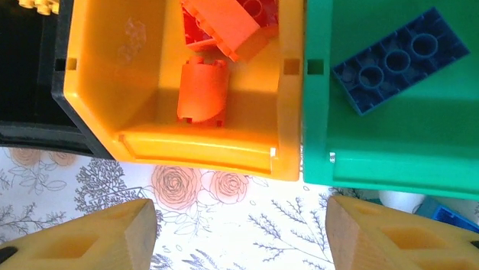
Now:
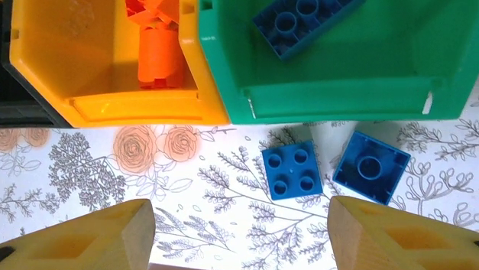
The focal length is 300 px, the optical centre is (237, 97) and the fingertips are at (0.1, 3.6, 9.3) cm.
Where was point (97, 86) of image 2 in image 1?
[143, 116]
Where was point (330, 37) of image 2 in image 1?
[410, 91]
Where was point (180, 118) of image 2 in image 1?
[245, 168]
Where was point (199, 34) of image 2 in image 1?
[304, 100]
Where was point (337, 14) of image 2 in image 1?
[430, 75]
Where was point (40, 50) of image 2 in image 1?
[96, 82]
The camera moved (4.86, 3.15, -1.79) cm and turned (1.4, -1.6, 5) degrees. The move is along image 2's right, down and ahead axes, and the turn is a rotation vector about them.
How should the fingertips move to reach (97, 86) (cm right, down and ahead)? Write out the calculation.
Match in image 1: (143, 116)
Lens distortion: small
With the camera's turn undone = (143, 116) rotated by (-1.4, 1.6, -5) degrees = (154, 131)
Disparity in x = 154 - 97 = 57 px
Pixels from centre = 154 - 237 = -83 px
Depth = (focal length * move right - pixels from centre * move ahead) / disparity = (300 * 4.86 - (-83) * (-1.79)) / 57 = (1458 - 148.57) / 57 = 1309.43 / 57 = 23.0 cm
Right of the camera ≈ -10.9 cm
Down from the camera ≈ -0.8 cm
Offset = (right, down, depth) - fingertips = (-10.9, -0.8, 23.0) - (0.1, 3.6, 9.3) = (-11.0, -4.4, 13.7) cm
Between the fingers? no
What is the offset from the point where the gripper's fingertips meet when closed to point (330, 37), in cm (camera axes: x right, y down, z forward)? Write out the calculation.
Match in image 1: (410, 91)
Lens distortion: small
With the camera's turn undone = (410, 91) rotated by (-1.4, 1.6, -5) degrees = (420, 83)
Disparity in x = 420 - 330 = 90 px
Pixels from centre = 420 - 237 = 183 px
Depth = (focal length * move right - pixels from centre * move ahead) / disparity = (300 * 4.86 - 183 * (-1.79)) / 90 = (1458 - (-327.57)) / 90 = 1785.57 / 90 = 19.8 cm
Right of the camera = (x - centre x) * depth / focal length = (330 - 237) * 19.8 / 300 = 6.1 cm
Down from the camera = (y - centre y) * depth / focal length = (37 - 97) * 19.8 / 300 = -4.0 cm
Offset = (right, down, depth) - fingertips = (6.1, -4.0, 19.8) - (0.1, 3.6, 9.3) = (6.0, -7.6, 10.5) cm
Between the fingers? no
